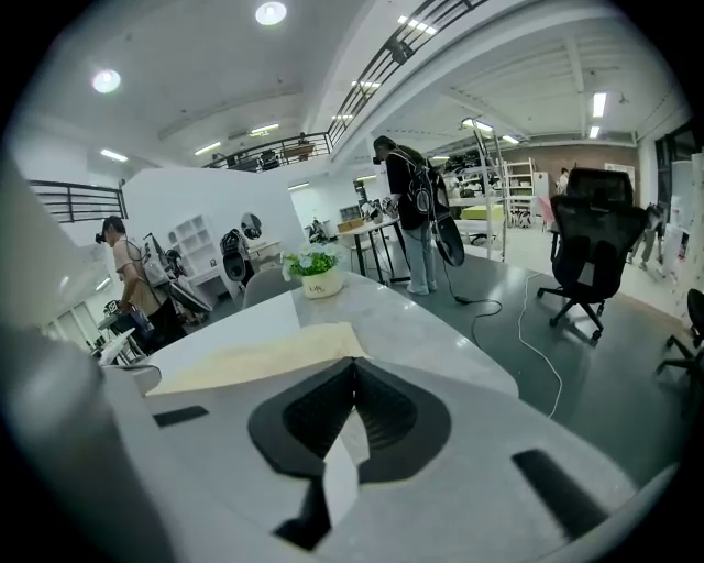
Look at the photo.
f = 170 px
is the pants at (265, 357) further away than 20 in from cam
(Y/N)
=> N
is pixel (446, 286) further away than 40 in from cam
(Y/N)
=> Y
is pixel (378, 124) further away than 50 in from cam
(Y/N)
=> Y
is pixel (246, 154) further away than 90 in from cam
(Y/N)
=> Y
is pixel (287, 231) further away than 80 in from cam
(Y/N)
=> Y
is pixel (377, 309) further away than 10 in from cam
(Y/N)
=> Y
